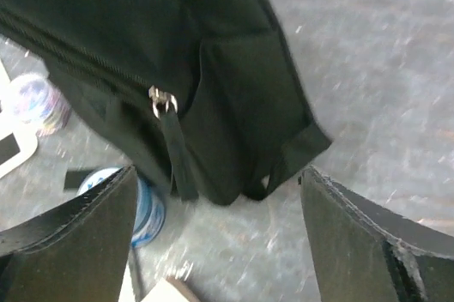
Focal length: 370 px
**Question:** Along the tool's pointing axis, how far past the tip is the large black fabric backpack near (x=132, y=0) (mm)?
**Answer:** 80

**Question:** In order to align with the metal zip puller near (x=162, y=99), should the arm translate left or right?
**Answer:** left

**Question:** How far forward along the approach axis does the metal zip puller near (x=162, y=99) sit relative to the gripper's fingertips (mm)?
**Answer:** 54

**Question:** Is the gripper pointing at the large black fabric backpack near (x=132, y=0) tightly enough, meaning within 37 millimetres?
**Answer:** No.

